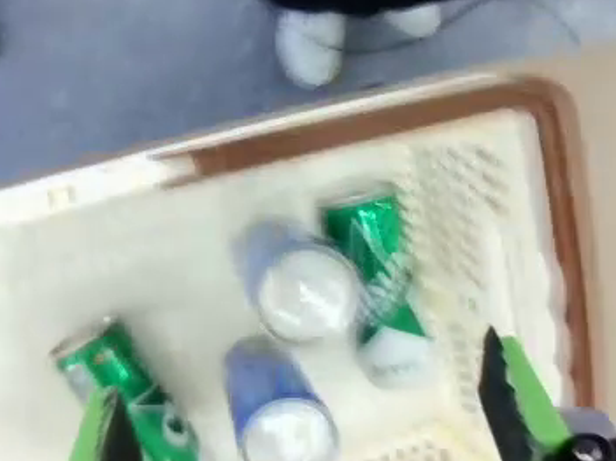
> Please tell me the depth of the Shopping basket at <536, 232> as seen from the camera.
About 256 millimeters.
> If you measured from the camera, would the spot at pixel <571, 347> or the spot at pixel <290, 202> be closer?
The spot at pixel <571, 347>.
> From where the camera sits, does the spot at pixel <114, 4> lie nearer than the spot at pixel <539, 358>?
Nope.
